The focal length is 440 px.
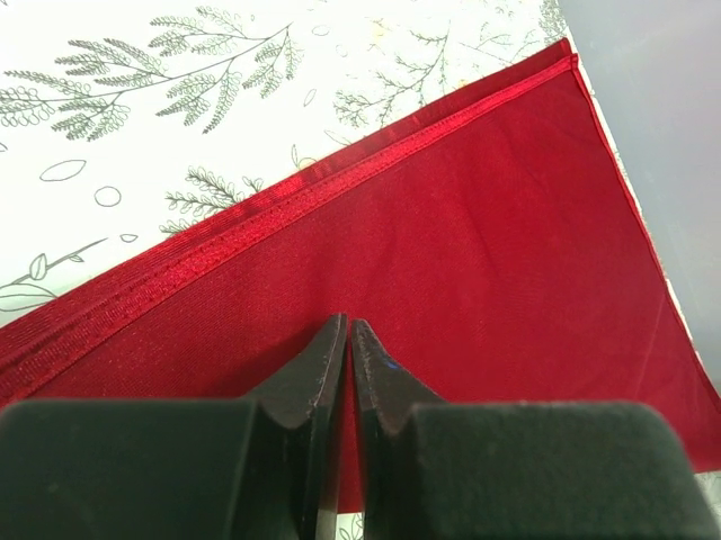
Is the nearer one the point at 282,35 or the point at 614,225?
the point at 282,35

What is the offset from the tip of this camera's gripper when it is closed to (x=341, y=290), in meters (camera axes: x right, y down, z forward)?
(-0.002, -0.012, 0.009)

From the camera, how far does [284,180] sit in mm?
152

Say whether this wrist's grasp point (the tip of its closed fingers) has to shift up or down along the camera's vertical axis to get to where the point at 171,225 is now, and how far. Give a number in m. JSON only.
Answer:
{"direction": "up", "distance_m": 0.032}

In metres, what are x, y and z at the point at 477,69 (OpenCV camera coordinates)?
(0.073, -0.120, 0.256)

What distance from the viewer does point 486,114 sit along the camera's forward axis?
0.248 metres

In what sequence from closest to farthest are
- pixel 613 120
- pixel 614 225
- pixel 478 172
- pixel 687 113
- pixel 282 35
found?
pixel 282 35 → pixel 478 172 → pixel 614 225 → pixel 687 113 → pixel 613 120

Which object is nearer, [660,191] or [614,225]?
[614,225]

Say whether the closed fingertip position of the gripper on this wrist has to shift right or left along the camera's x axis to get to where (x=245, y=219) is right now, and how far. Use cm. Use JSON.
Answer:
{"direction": "left", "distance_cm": 3.2}

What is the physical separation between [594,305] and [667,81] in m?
0.251

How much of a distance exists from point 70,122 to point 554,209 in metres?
0.264

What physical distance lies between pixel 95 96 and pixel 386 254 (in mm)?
109

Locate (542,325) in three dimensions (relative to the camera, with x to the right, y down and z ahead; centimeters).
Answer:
(10.7, 2.9, 24.6)

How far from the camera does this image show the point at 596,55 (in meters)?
0.410

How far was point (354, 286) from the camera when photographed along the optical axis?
0.532 ft

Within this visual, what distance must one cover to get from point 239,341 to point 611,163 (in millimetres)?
370

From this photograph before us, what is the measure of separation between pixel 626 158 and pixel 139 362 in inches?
18.95

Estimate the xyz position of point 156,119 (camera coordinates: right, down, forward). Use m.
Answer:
(-0.057, -0.045, 0.127)

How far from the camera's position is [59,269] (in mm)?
105

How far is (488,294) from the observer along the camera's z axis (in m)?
0.218

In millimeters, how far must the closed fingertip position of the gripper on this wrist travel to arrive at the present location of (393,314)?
30

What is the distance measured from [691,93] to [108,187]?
18.59 inches

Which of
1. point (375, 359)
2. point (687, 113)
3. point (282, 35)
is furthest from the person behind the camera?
point (687, 113)

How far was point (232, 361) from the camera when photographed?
0.127 meters

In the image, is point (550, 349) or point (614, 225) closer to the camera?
point (550, 349)

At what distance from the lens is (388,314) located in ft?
0.562

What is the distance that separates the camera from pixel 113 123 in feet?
0.391
